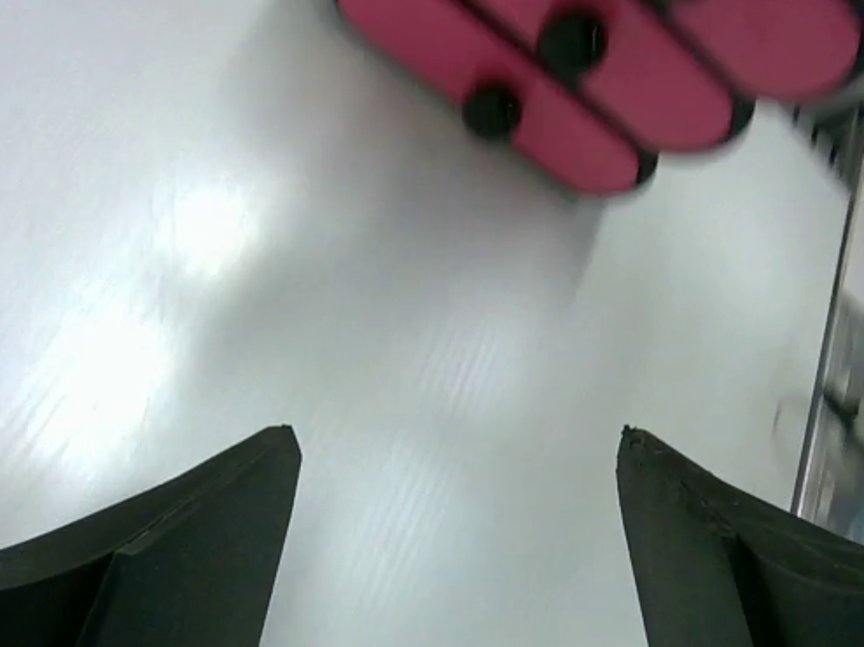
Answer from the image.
To fit around the round black knob @ x=494, y=109, the fingers should spread 27 millimetres.
Of the two, the round black knob @ x=494, y=109 and the magenta drawer @ x=768, y=7, the farther is the round black knob.
The 3D distance between the magenta drawer @ x=768, y=7 and the round black knob @ x=494, y=109 comes to 127 millimetres.
